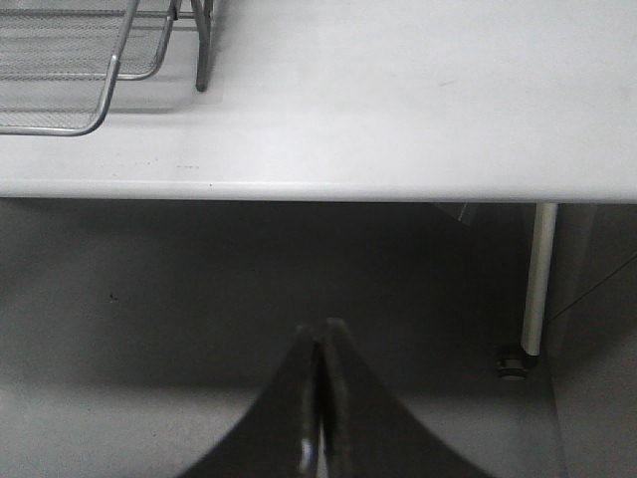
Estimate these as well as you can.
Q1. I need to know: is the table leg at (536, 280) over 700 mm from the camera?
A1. yes

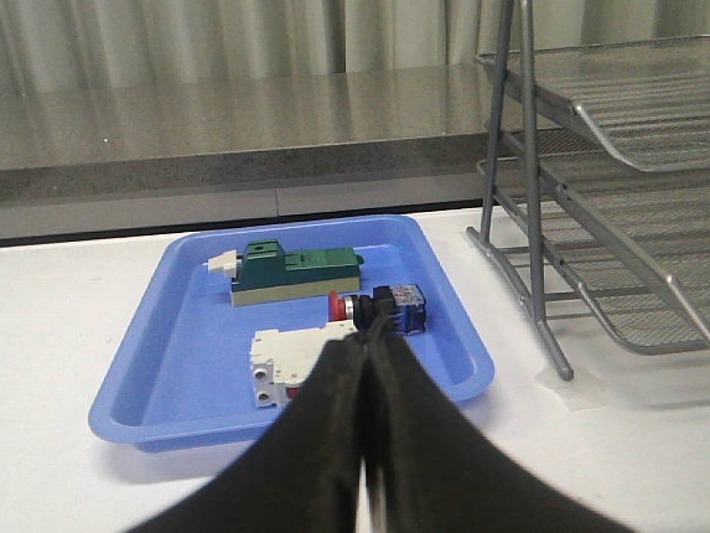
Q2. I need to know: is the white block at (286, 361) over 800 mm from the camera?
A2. no

